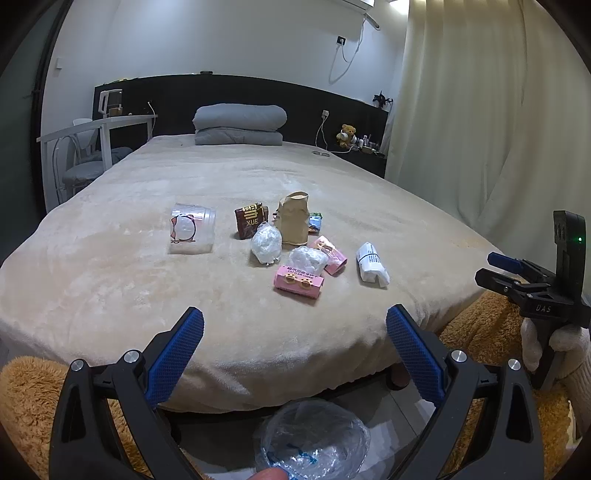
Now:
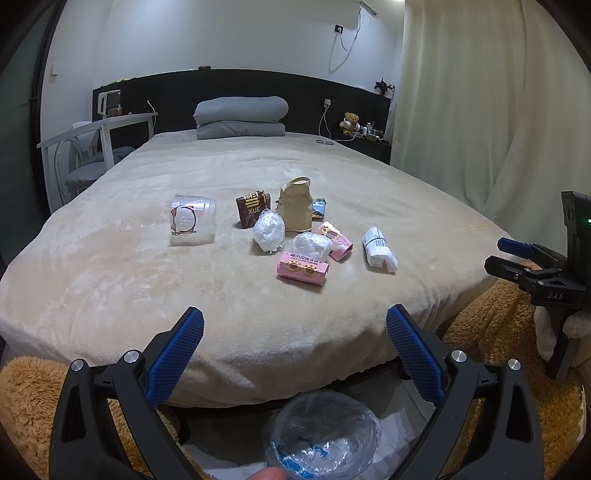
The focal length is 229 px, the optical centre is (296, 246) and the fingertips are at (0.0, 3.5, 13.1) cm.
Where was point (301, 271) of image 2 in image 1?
[297, 284]
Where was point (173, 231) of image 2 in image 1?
[173, 239]
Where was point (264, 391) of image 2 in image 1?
[258, 398]
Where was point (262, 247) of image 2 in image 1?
[259, 259]
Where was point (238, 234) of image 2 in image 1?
[236, 245]
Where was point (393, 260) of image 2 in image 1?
[385, 276]
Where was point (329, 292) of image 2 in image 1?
[323, 305]
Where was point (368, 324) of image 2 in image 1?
[360, 336]
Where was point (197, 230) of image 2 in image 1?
[196, 240]
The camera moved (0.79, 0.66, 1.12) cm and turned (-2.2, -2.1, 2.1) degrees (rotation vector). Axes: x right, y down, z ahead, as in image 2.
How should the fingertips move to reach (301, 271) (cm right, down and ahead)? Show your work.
In image 1: (297, 284)
Lens distortion: small
Corrected for the turn = (297, 284) rotated by (2.2, 2.1, -2.1) degrees = (307, 275)
Disparity in x = 307 − 301 = 6 px, too small to triangulate
Estimated depth ≈ 29.2 cm
Right of the camera = (x − centre x) × depth / focal length = (301 − 296) × 29.2 / 229 = 0.6 cm
Down from the camera = (y − centre y) × depth / focal length = (271 − 246) × 29.2 / 229 = 3.2 cm
Offset = (right, down, depth) − fingertips = (0.6, 3.2, 29.2) − (0.0, 3.5, 13.1) = (0.6, -0.3, 16.1) cm
Between the fingers? no
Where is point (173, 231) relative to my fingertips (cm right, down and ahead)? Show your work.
In image 1: (173, 239)
Lens distortion: large, but it mostly cancels out here
Corrected for the turn = (173, 239) rotated by (2.2, 2.1, -2.1) degrees = (183, 235)
Disparity in x = 183 − 173 = 10 px
Pixels from centre = 183 − 296 = -113 px
Depth = (focal length × move right − pixels from centre × move ahead) / disparity = (229 × 0.79 − (-113) × 1.12) / 10 = (180.91 − (-126.56)) / 10 = 307.47 / 10 = 30.7 cm
Right of the camera ≈ -18.4 cm
Down from the camera ≈ -2.3 cm
Offset = (right, down, depth) − fingertips = (-18.4, -2.3, 30.7) − (0.0, 3.5, 13.1) = (-18.4, -5.8, 17.6) cm
Between the fingers? no
